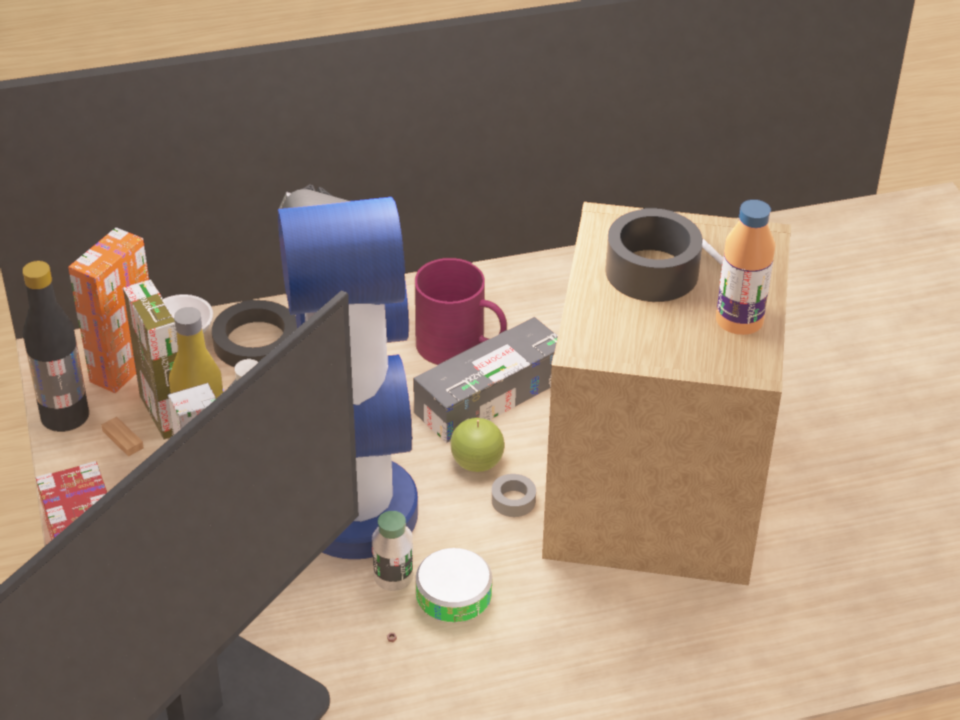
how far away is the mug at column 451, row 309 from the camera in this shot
2.22 m.

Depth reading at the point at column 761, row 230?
1.81 m.

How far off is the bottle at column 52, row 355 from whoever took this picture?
2.10 m.

